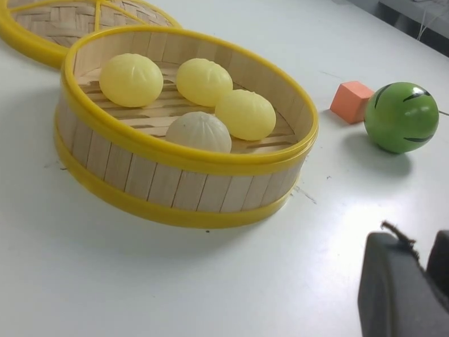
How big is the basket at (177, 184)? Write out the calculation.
True span ≈ 19.5 cm
Edges: (60, 94), (302, 163)
Span in the image = √((302 − 60)² + (163 − 94)²) = 252 px
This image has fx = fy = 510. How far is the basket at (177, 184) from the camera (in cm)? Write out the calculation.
Distance from the camera = focal length × true span ÷ span in the image = 510 × 19.5 ÷ 252 = 39.5 cm
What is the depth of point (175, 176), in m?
0.36
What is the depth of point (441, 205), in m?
0.51
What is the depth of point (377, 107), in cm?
54.4
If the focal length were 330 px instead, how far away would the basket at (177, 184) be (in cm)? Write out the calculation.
Distance from the camera = focal length × true span ÷ span in the image = 330 × 19.5 ÷ 252 = 25.5 cm
